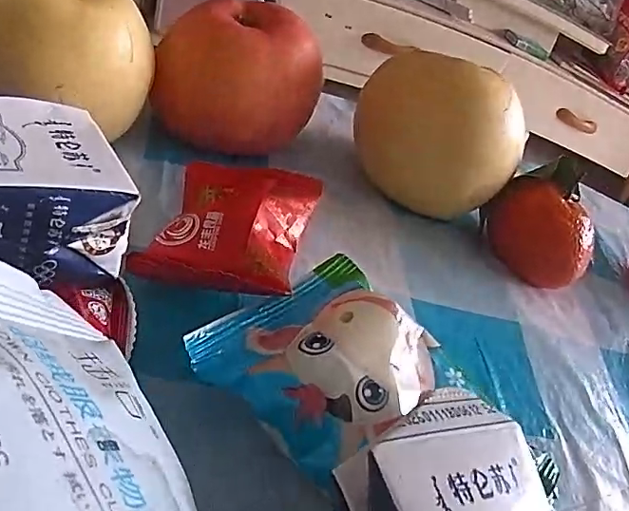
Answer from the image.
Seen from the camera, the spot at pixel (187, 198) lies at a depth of 20.2 cm.
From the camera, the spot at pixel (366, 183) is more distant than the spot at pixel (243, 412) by 11.8 cm.
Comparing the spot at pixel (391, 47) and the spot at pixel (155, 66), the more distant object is the spot at pixel (391, 47).
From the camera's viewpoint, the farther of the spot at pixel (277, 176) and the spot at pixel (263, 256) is the spot at pixel (277, 176).
